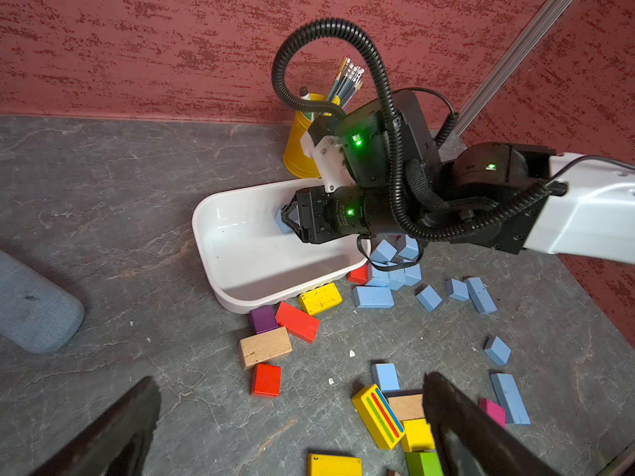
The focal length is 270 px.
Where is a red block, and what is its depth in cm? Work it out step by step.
Position in the image: (298, 321)
Opposite edges: (277, 312), (317, 332)
Apparent size = √((317 − 277)² + (332 − 312)²) = 45 px
Physical size ≈ 6.0 cm
Depth = focal length × physical size ÷ apparent size = 270 × 6.0 ÷ 45 = 36.0 cm
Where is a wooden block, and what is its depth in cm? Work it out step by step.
Position in the image: (266, 346)
Opposite edges: (241, 355), (289, 339)
Apparent size = √((289 − 241)² + (355 − 339)²) = 51 px
Physical size ≈ 6.0 cm
Depth = focal length × physical size ÷ apparent size = 270 × 6.0 ÷ 51 = 31.8 cm
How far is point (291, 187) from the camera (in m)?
0.430
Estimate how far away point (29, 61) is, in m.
0.410
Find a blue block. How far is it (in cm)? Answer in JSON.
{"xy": [505, 385], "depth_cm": 39.5}
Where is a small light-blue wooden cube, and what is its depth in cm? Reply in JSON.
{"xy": [497, 349], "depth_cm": 42.6}
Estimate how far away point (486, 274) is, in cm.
53.0
